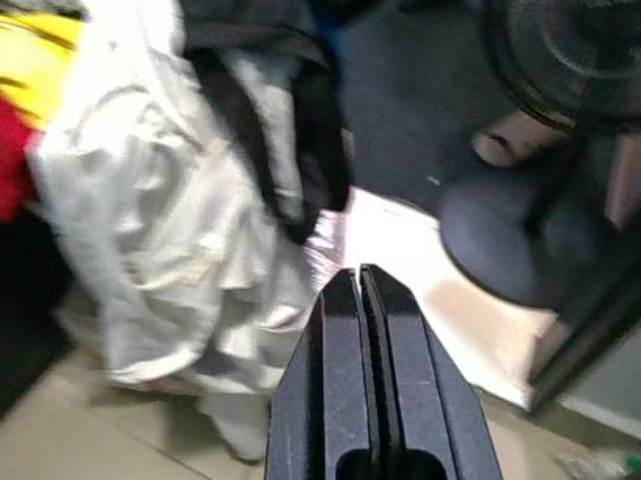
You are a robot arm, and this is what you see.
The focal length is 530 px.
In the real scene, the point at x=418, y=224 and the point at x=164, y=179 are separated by 69.4 centimeters, point to point.
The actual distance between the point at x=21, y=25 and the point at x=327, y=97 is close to 24.4 centimeters.
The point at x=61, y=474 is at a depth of 80.8 centimeters.
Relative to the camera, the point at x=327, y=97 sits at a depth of 41.3 centimeters.
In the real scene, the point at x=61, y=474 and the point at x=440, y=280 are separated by 70.1 centimeters, point to point.
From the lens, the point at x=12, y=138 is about 38.7 centimeters away.
